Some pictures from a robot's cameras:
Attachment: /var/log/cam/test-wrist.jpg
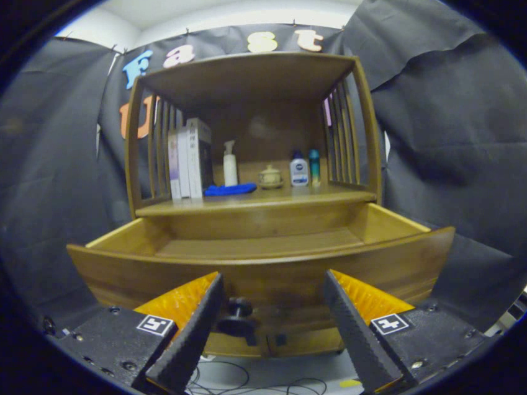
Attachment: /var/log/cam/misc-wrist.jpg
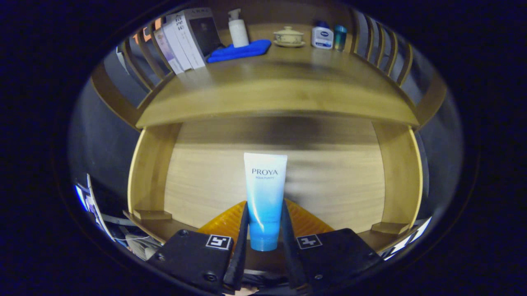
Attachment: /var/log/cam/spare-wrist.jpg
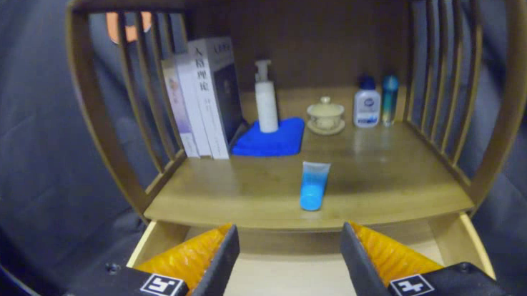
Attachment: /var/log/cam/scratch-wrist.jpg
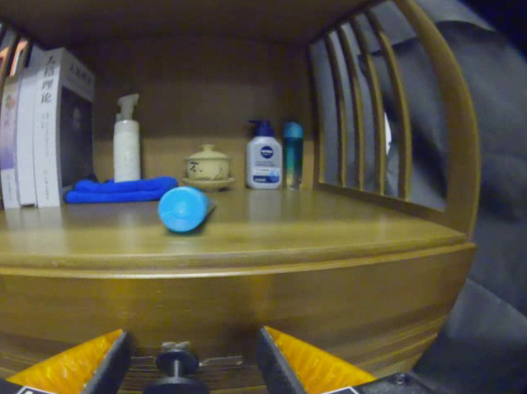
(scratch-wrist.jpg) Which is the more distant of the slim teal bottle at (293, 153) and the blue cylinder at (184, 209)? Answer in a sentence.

The slim teal bottle is the more distant one.

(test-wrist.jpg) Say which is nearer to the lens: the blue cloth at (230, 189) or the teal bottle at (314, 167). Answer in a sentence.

That would be the blue cloth.

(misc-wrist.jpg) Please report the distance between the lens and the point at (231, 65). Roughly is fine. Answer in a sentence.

The camera is 202 millimeters from the point at (231, 65).

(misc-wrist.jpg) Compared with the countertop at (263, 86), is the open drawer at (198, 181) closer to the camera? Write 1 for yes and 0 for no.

0

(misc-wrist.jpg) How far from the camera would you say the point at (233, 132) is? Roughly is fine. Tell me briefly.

Roughly 263 millimeters.

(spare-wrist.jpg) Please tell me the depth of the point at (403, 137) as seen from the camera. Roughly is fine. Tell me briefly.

Roughly 447 millimeters from the viewpoint.

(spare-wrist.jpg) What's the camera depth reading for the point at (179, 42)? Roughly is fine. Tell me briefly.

Approximately 456 millimeters.

